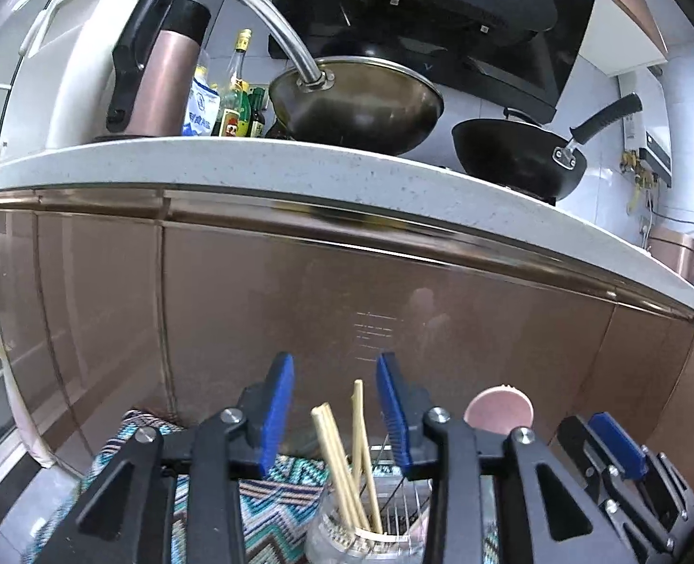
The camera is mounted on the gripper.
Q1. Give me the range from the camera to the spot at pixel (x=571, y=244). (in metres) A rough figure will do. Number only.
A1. 0.25

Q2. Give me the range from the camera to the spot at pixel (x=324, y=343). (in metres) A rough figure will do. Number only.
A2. 0.28

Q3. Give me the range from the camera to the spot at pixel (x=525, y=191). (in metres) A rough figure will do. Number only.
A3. 0.49

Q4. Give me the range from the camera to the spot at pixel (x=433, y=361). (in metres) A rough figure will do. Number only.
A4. 0.29

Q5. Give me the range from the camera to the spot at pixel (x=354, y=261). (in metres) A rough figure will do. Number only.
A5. 0.25

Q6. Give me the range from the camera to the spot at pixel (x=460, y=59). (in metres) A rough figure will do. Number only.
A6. 0.61

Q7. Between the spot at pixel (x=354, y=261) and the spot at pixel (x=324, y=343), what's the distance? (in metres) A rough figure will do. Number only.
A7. 0.08

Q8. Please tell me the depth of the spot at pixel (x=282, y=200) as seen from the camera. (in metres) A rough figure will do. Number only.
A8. 0.24

